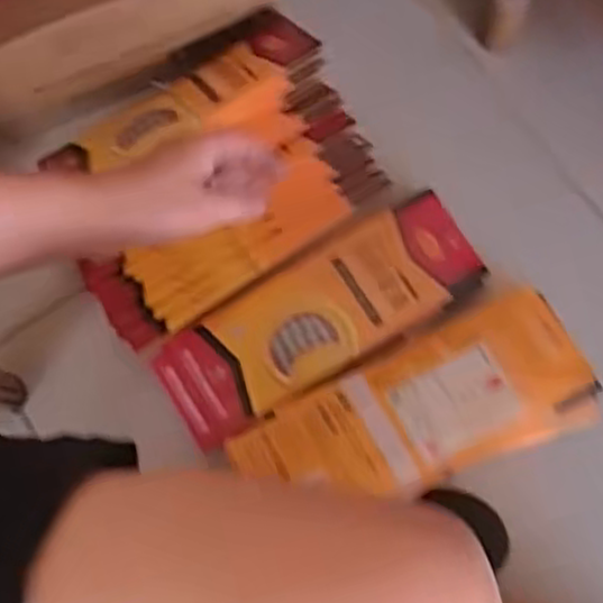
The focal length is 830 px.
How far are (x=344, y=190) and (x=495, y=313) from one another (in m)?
0.196

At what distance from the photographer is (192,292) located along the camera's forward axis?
2.615ft

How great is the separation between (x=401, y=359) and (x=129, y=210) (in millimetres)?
355

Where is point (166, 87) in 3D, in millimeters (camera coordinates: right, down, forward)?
(-144, -227, 900)

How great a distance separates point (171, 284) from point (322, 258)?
0.482 feet

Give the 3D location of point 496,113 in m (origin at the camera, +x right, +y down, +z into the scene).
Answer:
(0.213, -0.203, 0.924)

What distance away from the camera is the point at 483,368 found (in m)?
0.707

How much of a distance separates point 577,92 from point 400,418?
426 mm

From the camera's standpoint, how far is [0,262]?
0.418 m

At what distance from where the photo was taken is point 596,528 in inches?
32.02

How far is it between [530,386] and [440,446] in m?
0.090

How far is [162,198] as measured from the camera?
0.453 m

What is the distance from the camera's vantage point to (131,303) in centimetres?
79.6

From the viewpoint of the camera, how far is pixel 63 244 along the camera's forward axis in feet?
1.427

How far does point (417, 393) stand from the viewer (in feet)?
2.299

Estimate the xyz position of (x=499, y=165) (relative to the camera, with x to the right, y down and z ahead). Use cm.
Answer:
(21.5, -14.7, 92.1)

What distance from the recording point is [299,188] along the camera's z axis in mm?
807
